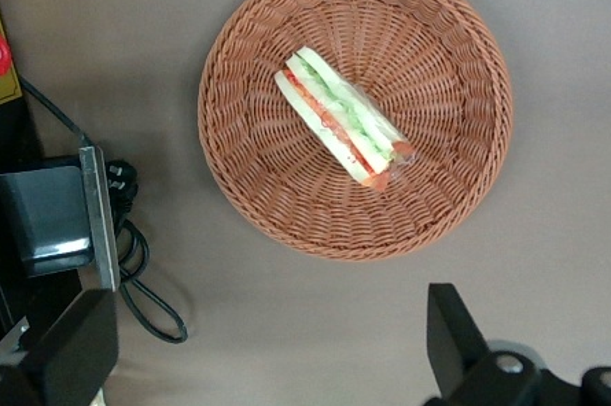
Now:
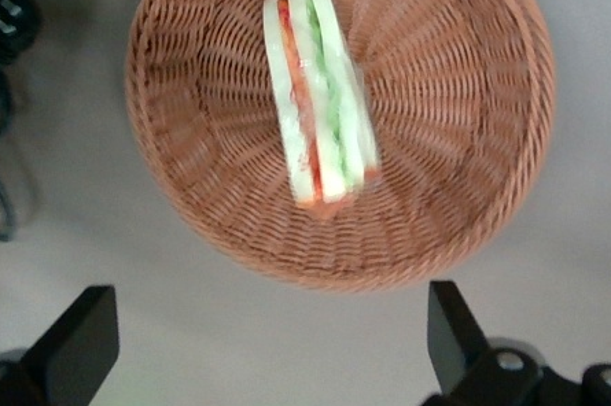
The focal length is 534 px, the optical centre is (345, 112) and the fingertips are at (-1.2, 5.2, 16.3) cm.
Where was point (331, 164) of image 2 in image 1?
[369, 150]
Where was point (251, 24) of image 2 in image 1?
[274, 96]
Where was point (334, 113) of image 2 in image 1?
[354, 119]
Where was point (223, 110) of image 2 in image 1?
[285, 163]
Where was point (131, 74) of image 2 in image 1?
[215, 169]
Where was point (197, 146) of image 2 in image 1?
[280, 197]
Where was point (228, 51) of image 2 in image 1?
[268, 122]
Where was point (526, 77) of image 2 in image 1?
[465, 31]
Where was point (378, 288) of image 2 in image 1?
[453, 223]
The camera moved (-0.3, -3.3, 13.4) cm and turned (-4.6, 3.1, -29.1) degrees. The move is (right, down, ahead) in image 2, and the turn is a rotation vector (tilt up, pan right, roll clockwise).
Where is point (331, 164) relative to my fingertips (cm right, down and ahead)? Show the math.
Match in image 1: (369, 150)
Lens distortion: small
With the camera's turn undone = (369, 150) rotated by (4.6, -3.1, 29.1) degrees = (330, 109)
Parallax in y = 109 - 164 = -55 px
Pixels from centre = 109 - 112 = -3 px
Depth = (focal length × move down - pixels from centre × move ahead) / parallax = (534 × (-3.3) - (-3) × 13.4) / (-55) = (-1762.2 - (-40.2)) / (-55) = -1722 / (-55) = 31.3 cm
Right of the camera = (x - centre x) × depth / focal length = (331 - 345) × 31.3 / 534 = -0.8 cm
Down from the camera = (y - centre y) × depth / focal length = (164 - 112) × 31.3 / 534 = 3.0 cm
Offset = (right, down, depth) - fingertips = (-0.8, 3.0, 31.3) - (-1.2, 5.2, 16.3) = (0.4, -2.2, 15.0) cm
Between the fingers? no
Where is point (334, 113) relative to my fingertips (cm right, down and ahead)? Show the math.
Match in image 1: (354, 119)
Lens distortion: small
With the camera's turn undone = (354, 119) rotated by (4.6, -3.1, 29.1) degrees = (332, 74)
Parallax in y = 74 - 113 = -39 px
Pixels from centre = 74 - 112 = -38 px
Depth = (focal length × move down - pixels from centre × move ahead) / parallax = (534 × (-3.3) - (-38) × 13.4) / (-39) = (-1762.2 - (-509.2)) / (-39) = -1253 / (-39) = 32.1 cm
Right of the camera = (x - centre x) × depth / focal length = (334 - 345) × 32.1 / 534 = -0.7 cm
Down from the camera = (y - centre y) × depth / focal length = (113 - 112) × 32.1 / 534 = 0.1 cm
Offset = (right, down, depth) - fingertips = (-0.7, 0.1, 32.1) - (-1.2, 5.2, 16.3) = (0.5, -5.1, 15.8) cm
Between the fingers? no
